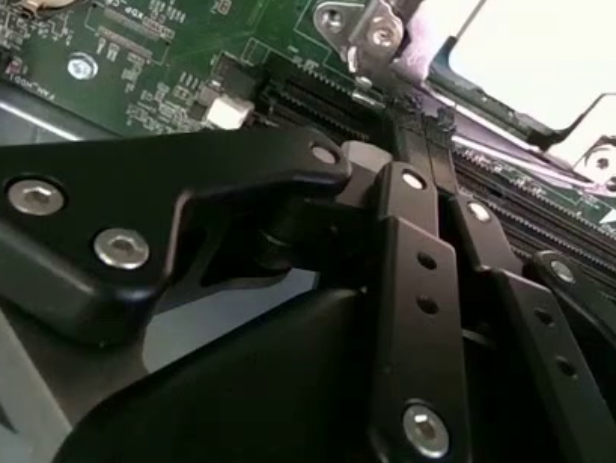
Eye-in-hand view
What's the distance from my viewpoint to the surface at column 463, row 18? (in meters) A rough figure will do. Answer in JSON. Answer: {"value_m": 0.13}
Estimate the camera's range to the surface at column 530, row 190. (in meters) A rough figure will do. Answer in JSON. Answer: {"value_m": 0.17}
Which is farther out, the surface at column 97, row 154 or the surface at column 582, row 107? Answer in JSON. Answer: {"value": "surface at column 582, row 107"}
I'd like the distance from the camera to the surface at column 39, row 229. (in meters) A rough figure will do. Answer in JSON. Answer: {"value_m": 0.07}
depth of the surface at column 558, row 142
(in meters) A rough figure will do. Answer in JSON. Answer: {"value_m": 0.15}
